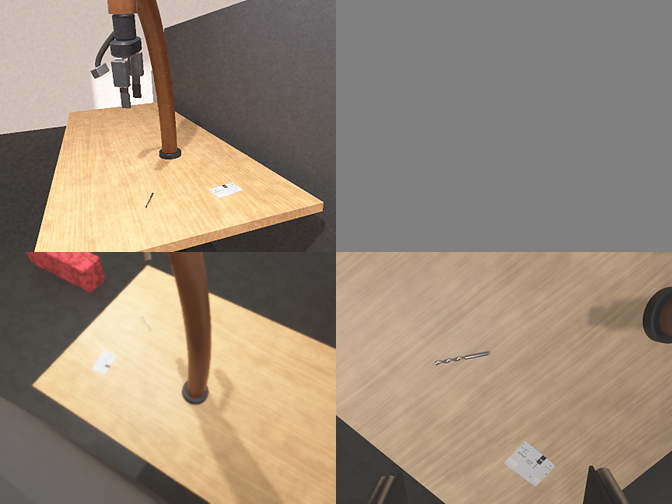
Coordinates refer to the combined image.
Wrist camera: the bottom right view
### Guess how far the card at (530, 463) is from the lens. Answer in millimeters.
446 millimeters

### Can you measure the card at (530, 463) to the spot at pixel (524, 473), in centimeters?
2.1 centimeters

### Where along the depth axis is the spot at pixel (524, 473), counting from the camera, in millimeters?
449 millimeters

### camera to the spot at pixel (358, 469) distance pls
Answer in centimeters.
123.7 centimeters

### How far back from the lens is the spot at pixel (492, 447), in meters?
0.418 meters

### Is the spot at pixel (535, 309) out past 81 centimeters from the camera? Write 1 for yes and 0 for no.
0

